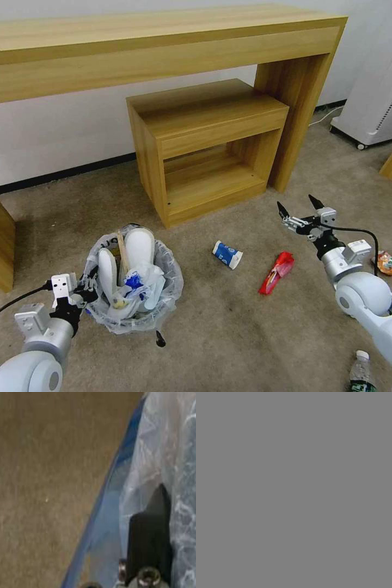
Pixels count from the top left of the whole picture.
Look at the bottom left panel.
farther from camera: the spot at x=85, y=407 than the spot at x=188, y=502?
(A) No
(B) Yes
(B)
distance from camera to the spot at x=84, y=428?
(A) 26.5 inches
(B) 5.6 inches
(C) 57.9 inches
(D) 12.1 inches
(A)
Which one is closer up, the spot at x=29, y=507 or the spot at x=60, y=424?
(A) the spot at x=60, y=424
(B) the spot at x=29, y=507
(B)
